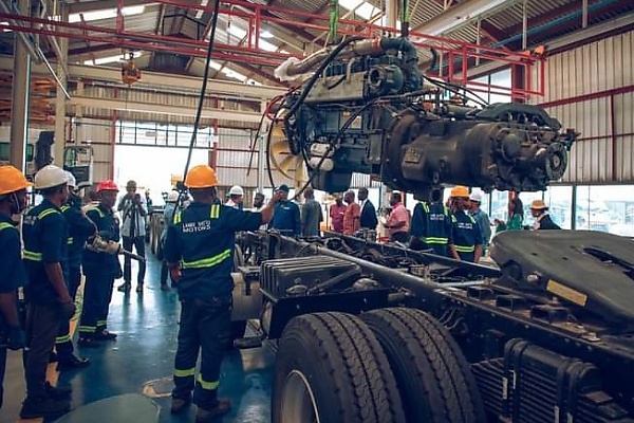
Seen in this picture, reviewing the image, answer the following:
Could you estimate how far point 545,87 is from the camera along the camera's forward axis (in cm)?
1288

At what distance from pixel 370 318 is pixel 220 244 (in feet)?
4.96

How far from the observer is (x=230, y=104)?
77.3 feet

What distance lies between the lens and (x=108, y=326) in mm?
6078

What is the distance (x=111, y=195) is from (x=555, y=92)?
10.6 meters

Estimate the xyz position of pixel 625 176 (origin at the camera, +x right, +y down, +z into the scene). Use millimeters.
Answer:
(6242, -717, 11023)

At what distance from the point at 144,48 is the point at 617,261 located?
741cm

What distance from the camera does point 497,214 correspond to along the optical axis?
14.0 m

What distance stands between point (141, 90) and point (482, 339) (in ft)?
72.1

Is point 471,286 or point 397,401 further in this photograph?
point 471,286

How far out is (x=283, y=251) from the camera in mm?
5125

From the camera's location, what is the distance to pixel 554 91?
41.2 feet

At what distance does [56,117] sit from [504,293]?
36.9 feet

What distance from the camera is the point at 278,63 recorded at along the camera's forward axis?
33.2 ft

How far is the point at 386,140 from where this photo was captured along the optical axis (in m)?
3.30

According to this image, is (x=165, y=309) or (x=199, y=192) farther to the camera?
(x=165, y=309)

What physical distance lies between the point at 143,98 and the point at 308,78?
19934 mm

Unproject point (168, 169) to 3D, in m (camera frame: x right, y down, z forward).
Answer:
(-6.48, -1.82, 23.75)

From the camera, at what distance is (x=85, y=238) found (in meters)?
4.90

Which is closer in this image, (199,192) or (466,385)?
(466,385)

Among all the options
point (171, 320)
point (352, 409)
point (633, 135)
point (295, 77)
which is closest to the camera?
point (352, 409)

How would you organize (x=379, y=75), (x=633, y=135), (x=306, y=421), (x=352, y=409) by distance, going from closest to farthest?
(x=352, y=409), (x=306, y=421), (x=379, y=75), (x=633, y=135)

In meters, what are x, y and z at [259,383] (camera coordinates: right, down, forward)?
(-0.46, 1.38, 4.37)
